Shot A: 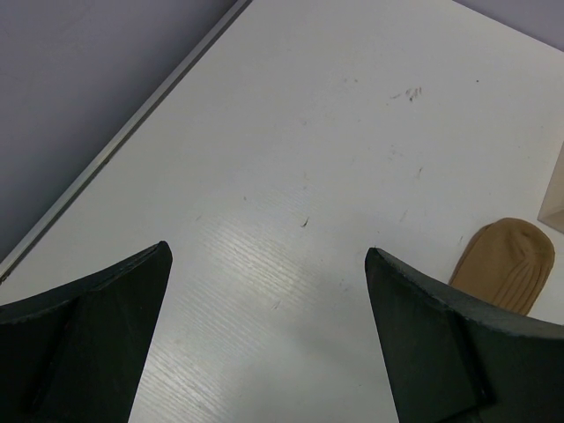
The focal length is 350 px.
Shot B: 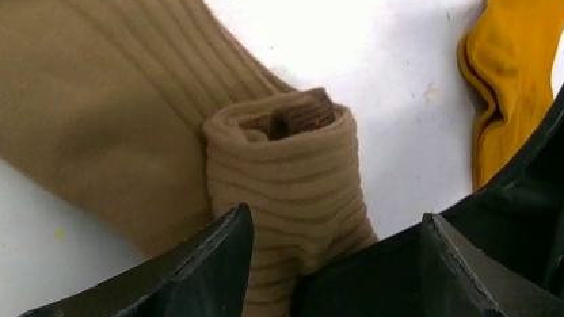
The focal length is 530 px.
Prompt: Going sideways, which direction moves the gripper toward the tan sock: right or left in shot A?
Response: right

